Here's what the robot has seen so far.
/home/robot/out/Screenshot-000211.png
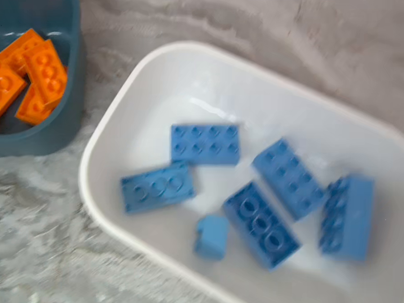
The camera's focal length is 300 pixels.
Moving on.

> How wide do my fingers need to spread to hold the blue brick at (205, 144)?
0.035m
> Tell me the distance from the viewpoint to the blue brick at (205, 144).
0.274m
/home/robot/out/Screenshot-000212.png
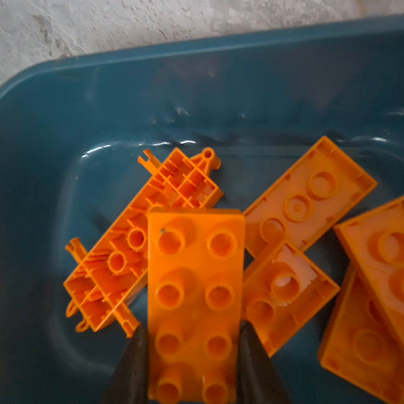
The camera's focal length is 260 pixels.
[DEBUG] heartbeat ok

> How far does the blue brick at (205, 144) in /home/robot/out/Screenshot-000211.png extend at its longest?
0.062m
